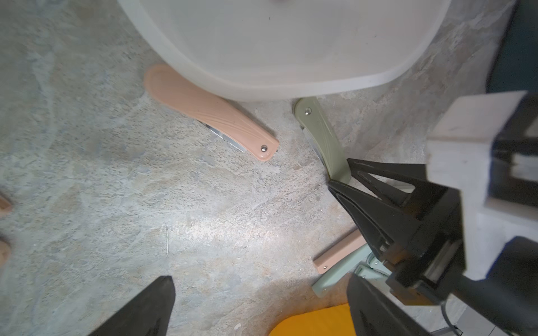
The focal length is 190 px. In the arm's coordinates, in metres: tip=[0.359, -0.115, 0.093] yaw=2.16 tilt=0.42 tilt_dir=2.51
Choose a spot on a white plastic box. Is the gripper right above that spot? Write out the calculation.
White plastic box: at (251, 49)
Where the gripper would land: (227, 208)
Offset right in the image ≈ 0.023 m
Offset up in the image ≈ 0.113 m
Image right, in the arm's axes = (cos(yaw), sin(yaw)) = (cos(2.16), sin(2.16)) = (-0.556, 0.831)
Image up, in the arm's axes = (-sin(yaw), cos(yaw)) = (-0.831, -0.556)
Move = offset right × image right + offset up × image up = 0.023 × (-0.556, 0.831) + 0.113 × (-0.831, -0.556) = (-0.107, -0.044) m
Goal = tip + move = (0.359, -0.115) + (-0.107, -0.044) = (0.252, -0.159) m
Distance to move = √((-0.107)² + (-0.044)²) = 0.116 m
Lined up (within 0.02 m)? 0.116 ≥ 0.02, so no
